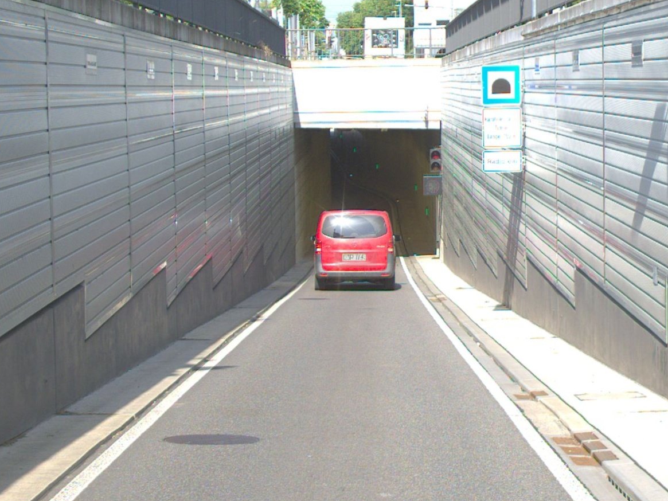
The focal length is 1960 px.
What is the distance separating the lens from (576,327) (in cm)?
2518

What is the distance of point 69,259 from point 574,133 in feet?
36.7

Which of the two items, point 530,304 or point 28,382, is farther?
point 530,304

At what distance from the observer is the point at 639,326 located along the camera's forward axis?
18.8m

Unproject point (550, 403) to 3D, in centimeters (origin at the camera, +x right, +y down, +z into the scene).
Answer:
(184, 129, 1666)

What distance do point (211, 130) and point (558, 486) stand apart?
17263mm

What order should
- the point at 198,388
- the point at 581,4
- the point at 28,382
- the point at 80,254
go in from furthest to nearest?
the point at 581,4
the point at 198,388
the point at 80,254
the point at 28,382

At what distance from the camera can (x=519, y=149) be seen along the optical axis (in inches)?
1166

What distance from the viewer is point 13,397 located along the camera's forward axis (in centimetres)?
1288

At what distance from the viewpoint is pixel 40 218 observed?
1383 centimetres

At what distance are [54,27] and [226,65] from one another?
54.7ft

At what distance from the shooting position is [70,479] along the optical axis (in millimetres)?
11530

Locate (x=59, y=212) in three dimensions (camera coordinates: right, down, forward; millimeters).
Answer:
(-2045, -282, 14692)

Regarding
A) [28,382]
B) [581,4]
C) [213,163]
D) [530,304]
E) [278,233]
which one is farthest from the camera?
[278,233]

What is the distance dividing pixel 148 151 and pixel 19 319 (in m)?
7.26

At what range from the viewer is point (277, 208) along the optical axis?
4433 cm

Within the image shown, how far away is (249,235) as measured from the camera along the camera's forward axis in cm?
3517

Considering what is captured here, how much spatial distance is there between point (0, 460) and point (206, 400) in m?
4.67

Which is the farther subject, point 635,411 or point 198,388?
point 198,388

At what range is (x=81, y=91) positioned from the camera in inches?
623

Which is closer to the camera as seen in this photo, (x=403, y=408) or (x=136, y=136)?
(x=403, y=408)

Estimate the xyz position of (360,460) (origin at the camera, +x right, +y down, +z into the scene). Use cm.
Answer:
(17, 135, 1276)

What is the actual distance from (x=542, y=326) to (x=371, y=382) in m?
9.13
